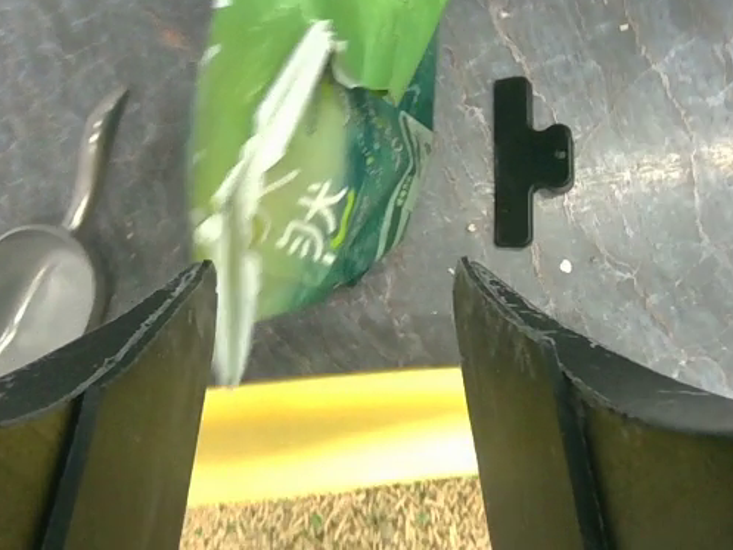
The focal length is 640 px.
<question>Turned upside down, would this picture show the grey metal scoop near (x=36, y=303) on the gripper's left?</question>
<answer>No</answer>
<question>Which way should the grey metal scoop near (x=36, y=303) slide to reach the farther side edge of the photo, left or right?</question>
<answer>Right</answer>
